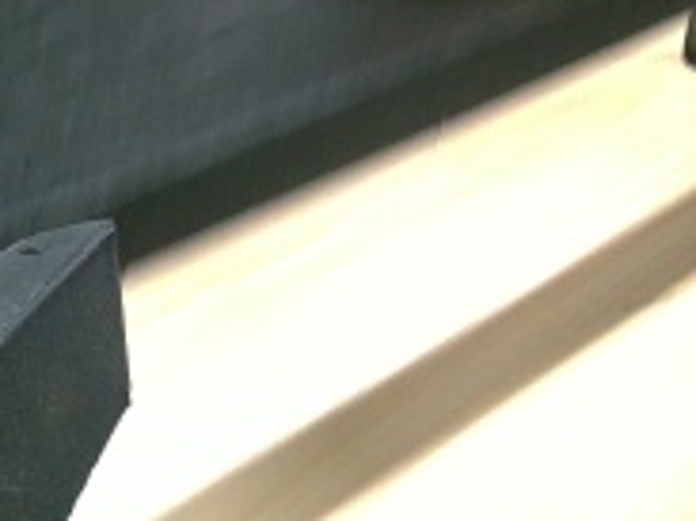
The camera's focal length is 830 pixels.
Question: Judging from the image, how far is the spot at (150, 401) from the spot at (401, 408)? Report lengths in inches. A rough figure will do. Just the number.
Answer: 4

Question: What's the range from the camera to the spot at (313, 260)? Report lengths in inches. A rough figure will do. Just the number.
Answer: 16

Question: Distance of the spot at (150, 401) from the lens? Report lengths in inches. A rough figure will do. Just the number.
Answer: 14

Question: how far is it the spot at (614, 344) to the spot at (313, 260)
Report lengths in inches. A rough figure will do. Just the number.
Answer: 6

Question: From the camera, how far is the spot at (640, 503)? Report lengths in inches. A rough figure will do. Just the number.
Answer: 12

